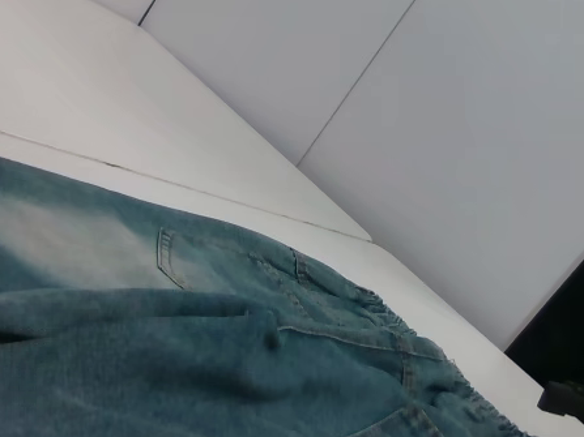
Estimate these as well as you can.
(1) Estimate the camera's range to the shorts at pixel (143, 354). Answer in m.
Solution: 0.352 metres.
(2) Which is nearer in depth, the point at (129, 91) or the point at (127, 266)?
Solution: The point at (127, 266).
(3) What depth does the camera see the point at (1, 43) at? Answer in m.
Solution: 0.726 metres.
